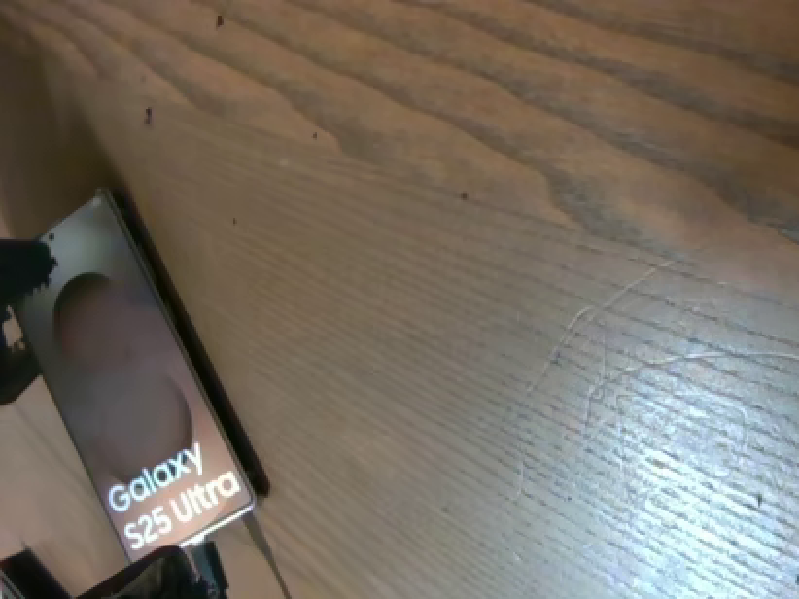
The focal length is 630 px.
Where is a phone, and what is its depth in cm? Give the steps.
Pixel: (162, 448)
Opposite edges: (55, 228), (205, 536)
Size in pixels = √((205 − 55)² + (536 − 228)²) = 343 px
Real size ≈ 15.7 cm
Depth = focal length × real size ÷ size in pixels = 630 × 15.7 ÷ 343 = 28.8 cm
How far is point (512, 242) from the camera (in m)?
0.173
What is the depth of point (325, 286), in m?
0.222
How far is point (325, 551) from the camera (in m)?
0.259
